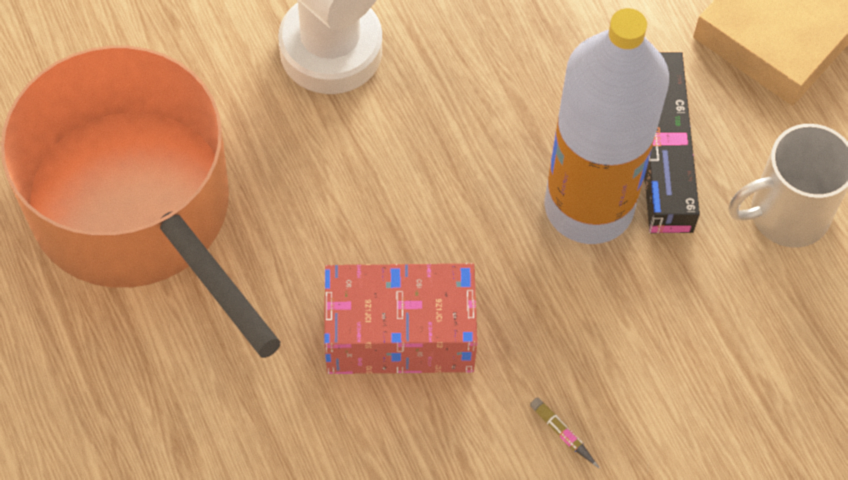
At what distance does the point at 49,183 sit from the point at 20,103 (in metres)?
0.11

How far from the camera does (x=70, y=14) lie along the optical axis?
5.815 ft

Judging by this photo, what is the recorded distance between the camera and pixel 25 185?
1.65m

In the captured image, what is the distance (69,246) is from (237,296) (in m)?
0.19

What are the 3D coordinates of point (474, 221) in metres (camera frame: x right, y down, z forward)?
(0.049, -0.018, 1.672)

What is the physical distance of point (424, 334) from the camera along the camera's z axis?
154.1 centimetres

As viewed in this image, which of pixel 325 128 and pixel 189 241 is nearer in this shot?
pixel 189 241

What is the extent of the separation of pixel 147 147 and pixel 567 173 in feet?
1.39

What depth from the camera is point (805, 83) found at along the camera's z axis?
1.71 m

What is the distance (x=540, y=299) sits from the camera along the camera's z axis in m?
1.64

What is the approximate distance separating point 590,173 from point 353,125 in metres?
0.28

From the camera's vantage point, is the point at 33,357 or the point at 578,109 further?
the point at 33,357

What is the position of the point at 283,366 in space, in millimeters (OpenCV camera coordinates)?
(-130, 117, 1601)

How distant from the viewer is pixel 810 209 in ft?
5.24

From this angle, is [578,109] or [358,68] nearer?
[578,109]

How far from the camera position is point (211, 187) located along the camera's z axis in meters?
1.58

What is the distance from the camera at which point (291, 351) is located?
5.274 feet
